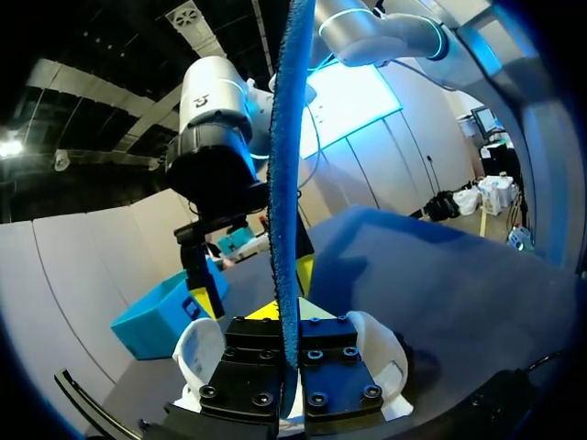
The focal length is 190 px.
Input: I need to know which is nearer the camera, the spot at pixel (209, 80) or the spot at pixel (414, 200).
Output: the spot at pixel (209, 80)
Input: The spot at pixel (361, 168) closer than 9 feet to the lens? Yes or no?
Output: yes
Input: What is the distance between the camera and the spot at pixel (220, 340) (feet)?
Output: 0.5 feet
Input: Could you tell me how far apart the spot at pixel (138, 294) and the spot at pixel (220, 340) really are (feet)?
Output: 7.6 feet
